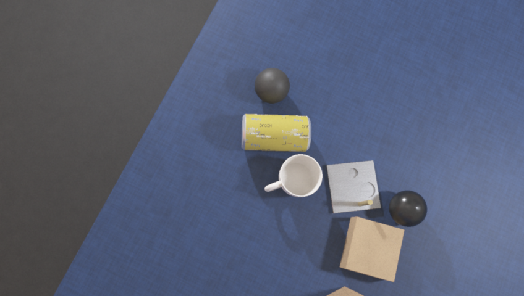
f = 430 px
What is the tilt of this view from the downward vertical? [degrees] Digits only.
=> 12
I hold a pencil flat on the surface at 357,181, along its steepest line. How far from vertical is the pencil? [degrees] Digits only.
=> 89
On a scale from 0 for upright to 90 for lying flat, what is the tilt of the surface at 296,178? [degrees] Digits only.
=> 90
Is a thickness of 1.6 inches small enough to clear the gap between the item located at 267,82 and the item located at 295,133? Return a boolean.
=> false
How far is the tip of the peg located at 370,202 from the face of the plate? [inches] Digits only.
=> 2.4
